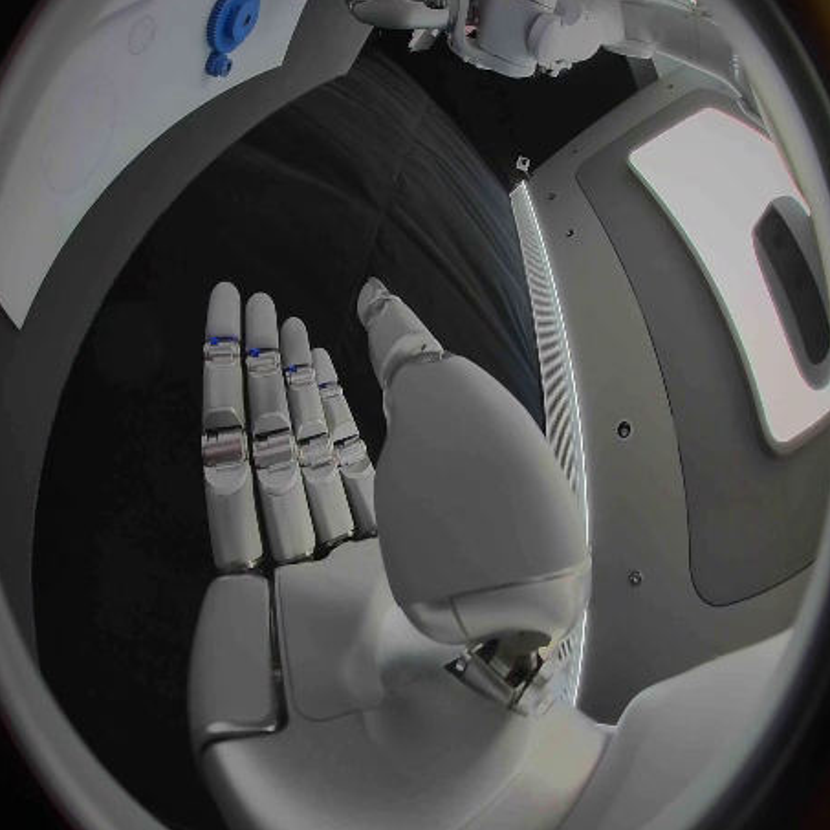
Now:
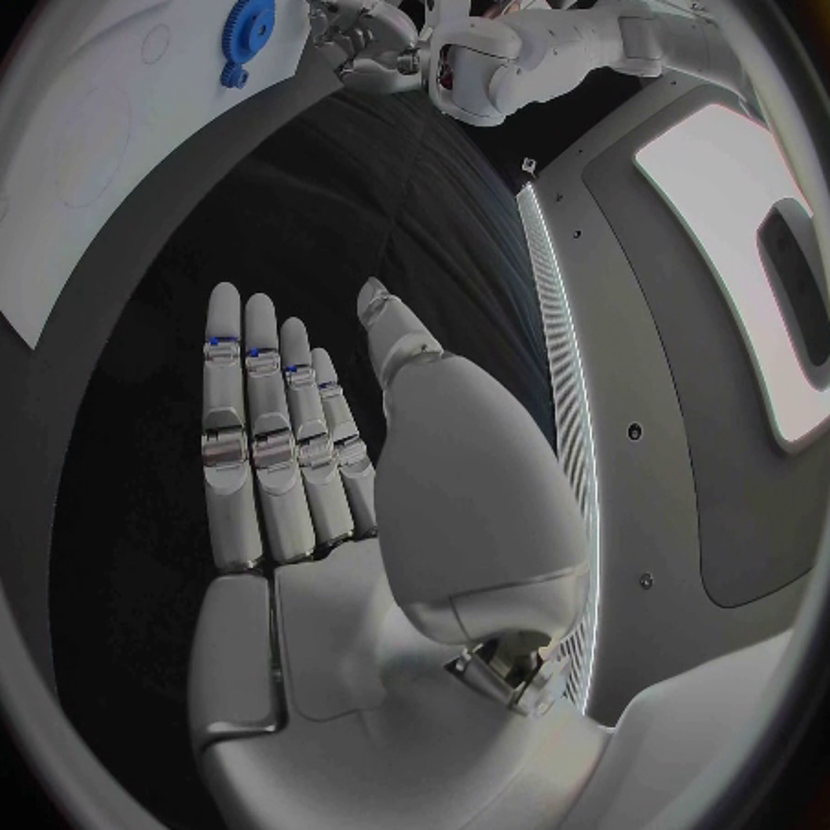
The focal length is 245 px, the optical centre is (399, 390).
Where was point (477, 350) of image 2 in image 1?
[466, 346]
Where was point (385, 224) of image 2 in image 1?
[375, 217]
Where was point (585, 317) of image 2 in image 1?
[576, 316]
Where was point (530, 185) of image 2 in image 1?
[524, 184]
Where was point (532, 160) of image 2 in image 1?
[526, 158]
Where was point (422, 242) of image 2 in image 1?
[412, 236]
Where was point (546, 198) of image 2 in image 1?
[540, 197]
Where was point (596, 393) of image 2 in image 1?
[585, 390]
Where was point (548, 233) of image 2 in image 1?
[541, 232]
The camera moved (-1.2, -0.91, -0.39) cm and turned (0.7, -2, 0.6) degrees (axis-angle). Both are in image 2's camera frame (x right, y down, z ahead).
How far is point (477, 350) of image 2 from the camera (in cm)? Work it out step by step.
Match in image 1: (466, 346)
Lens distortion: small
Without the rotation = (466, 346) rotated by (-0.7, 2, -0.6) degrees = (475, 348)
Parallax in x = 475 - 477 = -2 px, too small to triangulate
Estimated depth ≈ 107.0 cm
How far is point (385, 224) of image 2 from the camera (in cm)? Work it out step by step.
Match in image 1: (375, 217)
Lens distortion: too large to triangulate
Estimated depth ≈ 85.2 cm
